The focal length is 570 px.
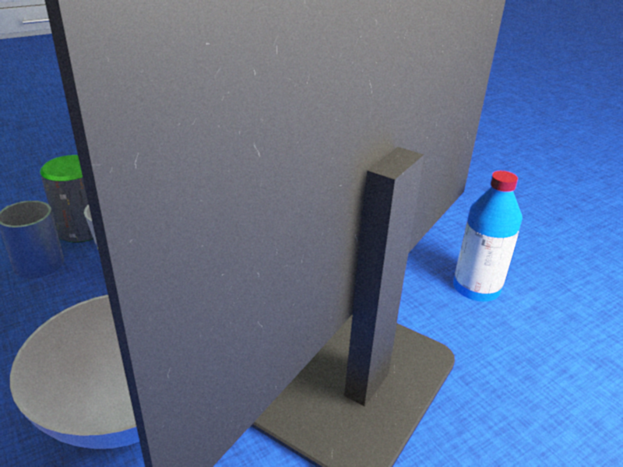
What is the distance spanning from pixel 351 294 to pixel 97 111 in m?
0.343

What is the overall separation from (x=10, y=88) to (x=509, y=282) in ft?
3.933

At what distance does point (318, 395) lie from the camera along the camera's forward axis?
60.4 centimetres

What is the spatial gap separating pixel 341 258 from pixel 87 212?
1.364ft

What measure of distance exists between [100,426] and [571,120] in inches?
46.35

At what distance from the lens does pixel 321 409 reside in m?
0.588

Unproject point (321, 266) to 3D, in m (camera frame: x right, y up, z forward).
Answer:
(0.008, -0.026, 0.445)

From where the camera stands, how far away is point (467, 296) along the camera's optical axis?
0.759 meters

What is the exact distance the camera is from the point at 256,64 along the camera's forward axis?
29.2 cm

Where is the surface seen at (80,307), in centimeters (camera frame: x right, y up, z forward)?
(-25.1, -8.1, 61.7)

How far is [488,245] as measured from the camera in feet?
2.318

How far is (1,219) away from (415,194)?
555mm

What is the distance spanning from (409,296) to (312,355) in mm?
296

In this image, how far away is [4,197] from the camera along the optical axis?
36.66 inches

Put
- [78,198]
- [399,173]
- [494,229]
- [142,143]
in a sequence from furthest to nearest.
[78,198] > [494,229] > [399,173] > [142,143]

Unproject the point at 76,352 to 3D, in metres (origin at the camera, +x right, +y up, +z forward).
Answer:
(-0.255, -0.129, 0.616)

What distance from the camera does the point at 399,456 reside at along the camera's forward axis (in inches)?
21.81

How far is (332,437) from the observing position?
56.1 cm

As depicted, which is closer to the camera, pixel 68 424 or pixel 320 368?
pixel 68 424

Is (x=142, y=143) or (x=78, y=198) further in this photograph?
(x=78, y=198)

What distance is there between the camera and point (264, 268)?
37.0 cm

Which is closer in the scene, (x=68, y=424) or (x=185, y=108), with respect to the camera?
(x=185, y=108)

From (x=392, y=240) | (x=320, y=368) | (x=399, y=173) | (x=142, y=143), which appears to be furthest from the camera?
(x=320, y=368)
